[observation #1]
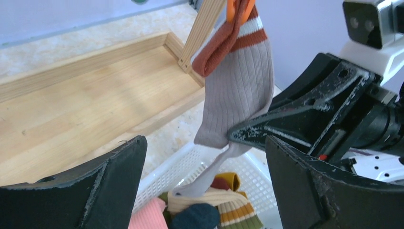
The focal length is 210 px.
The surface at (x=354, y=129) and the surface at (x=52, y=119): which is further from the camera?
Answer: The surface at (x=52, y=119).
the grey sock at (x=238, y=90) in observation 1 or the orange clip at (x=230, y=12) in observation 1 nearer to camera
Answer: The orange clip.
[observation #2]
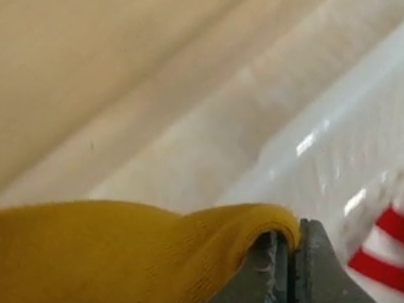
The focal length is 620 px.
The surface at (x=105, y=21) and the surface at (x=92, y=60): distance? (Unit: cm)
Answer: 2.8 cm.
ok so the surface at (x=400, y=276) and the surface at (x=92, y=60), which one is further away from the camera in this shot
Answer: The surface at (x=92, y=60).
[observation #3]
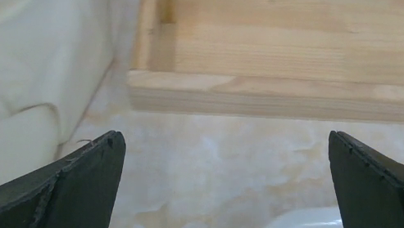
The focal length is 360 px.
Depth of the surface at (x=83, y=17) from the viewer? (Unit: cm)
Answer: 32.3 cm.
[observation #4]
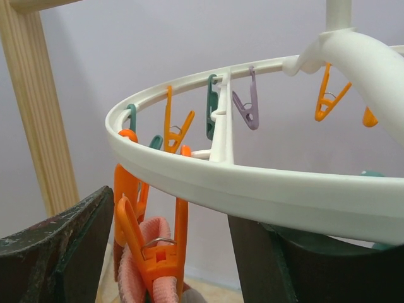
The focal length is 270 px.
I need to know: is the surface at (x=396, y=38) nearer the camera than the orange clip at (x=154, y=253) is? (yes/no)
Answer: No.
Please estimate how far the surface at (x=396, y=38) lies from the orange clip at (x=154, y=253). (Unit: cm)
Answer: 49.3 cm.
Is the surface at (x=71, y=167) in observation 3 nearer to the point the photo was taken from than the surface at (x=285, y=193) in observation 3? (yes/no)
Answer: Yes.
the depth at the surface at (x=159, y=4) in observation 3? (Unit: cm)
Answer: 32.8 cm.
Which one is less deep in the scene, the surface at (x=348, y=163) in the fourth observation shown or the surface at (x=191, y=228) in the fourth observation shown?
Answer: The surface at (x=348, y=163) in the fourth observation shown.
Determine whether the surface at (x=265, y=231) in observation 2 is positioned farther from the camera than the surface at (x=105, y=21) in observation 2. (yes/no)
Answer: No.
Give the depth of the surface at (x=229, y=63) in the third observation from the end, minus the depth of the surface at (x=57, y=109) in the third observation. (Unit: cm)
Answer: 8.2 cm.
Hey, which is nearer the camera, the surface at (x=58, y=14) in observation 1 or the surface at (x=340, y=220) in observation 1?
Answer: The surface at (x=340, y=220) in observation 1.
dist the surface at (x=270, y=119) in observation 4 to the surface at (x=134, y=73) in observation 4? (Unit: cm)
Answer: 31.7 cm.
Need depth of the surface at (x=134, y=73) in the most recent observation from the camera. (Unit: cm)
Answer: 61.2 cm.
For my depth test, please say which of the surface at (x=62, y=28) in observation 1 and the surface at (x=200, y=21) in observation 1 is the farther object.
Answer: The surface at (x=62, y=28) in observation 1.
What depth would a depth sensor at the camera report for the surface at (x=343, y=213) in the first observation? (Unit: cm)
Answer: 6.5 cm.
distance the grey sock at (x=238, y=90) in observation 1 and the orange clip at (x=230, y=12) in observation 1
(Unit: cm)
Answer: 6.7 cm.
